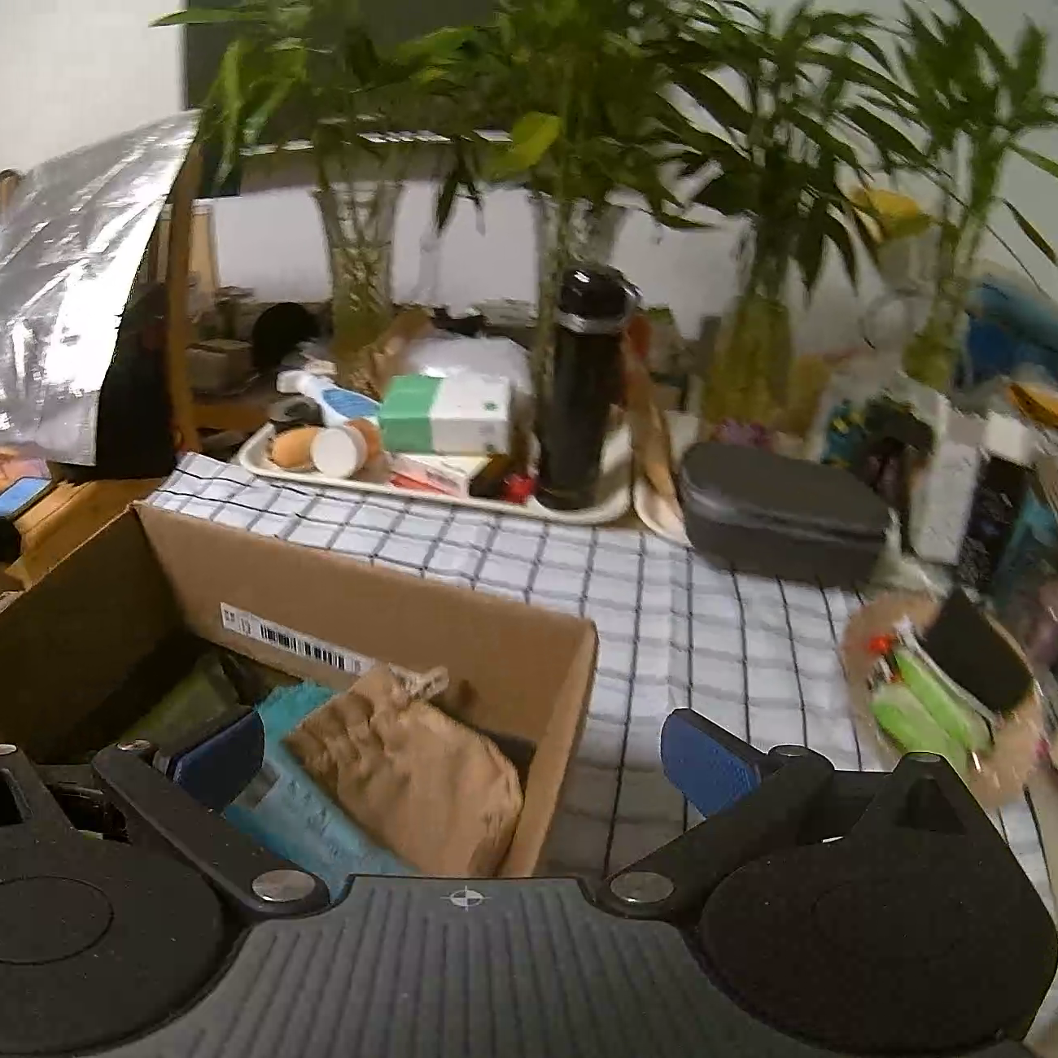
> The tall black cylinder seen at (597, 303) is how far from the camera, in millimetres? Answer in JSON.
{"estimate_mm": 476}
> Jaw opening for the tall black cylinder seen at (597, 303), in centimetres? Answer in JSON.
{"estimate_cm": 6.4}
